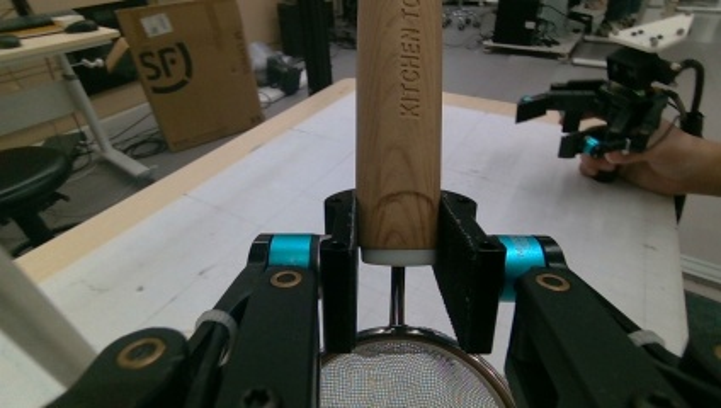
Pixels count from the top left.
[request] Report the depth value at the strainer near x=400, y=153. Use cm. Number only.
[reply] 8.1
[request] Tell me the distance from the viewpoint to pixel x=305, y=255. Use cm. Number only.
[reply] 7.7
[request] Does pixel x=412, y=243 lie farther from the camera than pixel x=225, y=215? (yes/no)
[reply] no
[request] I need to know: is pixel x=177, y=82 nearer the camera than pixel x=167, y=313 is? (yes/no)
[reply] no
